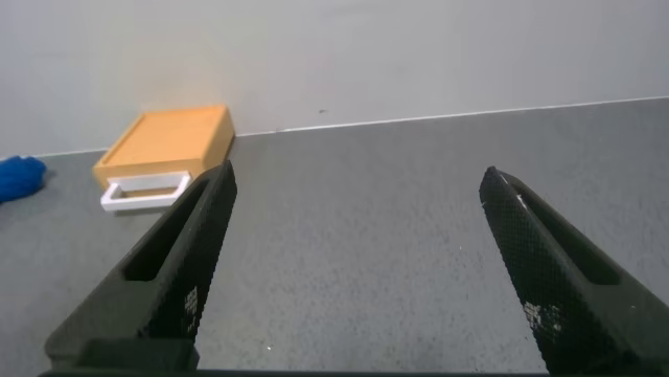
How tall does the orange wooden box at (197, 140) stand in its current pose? It stands 80 millimeters high.
